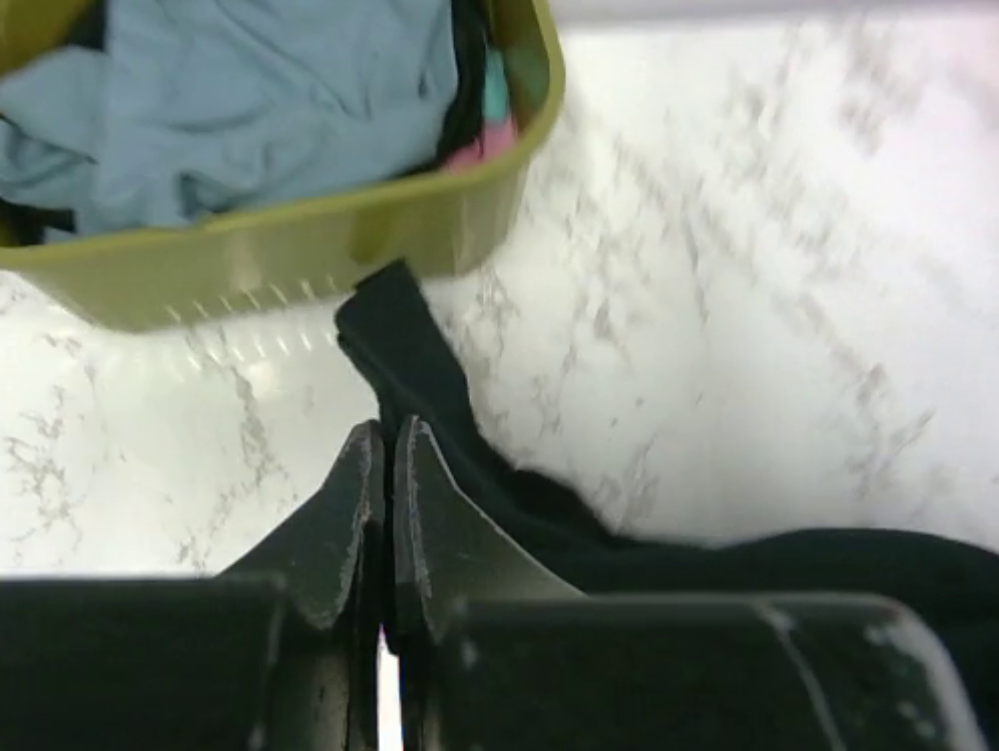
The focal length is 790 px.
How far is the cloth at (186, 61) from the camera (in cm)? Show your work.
True span ≈ 29.8 cm
Endpoints: (1, 78), (450, 37)
Span in pixels = √((450 - 1)² + (78 - 37)²) = 451 px
Distance = focal length × true span / span in pixels = 790 × 29.8 / 451 = 52.2 cm
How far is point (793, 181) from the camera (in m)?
0.598
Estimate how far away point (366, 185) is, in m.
0.476
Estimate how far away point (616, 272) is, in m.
0.581
